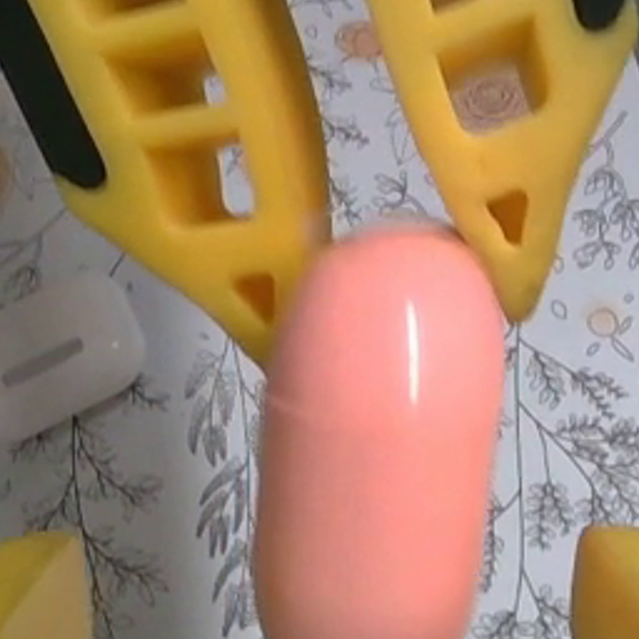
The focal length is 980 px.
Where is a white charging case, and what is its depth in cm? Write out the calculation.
Location: (58, 353)
Edge pixels: (18, 302), (75, 416)
Size in pixels = √((75 − 18)² + (416 − 302)²) = 127 px
True size ≈ 4.1 cm
Distance from the camera = focal length × true size ÷ size in pixels = 980 × 4.1 ÷ 127 = 31.6 cm
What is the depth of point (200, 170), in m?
0.115
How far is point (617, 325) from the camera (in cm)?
29.8
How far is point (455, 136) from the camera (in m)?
0.102
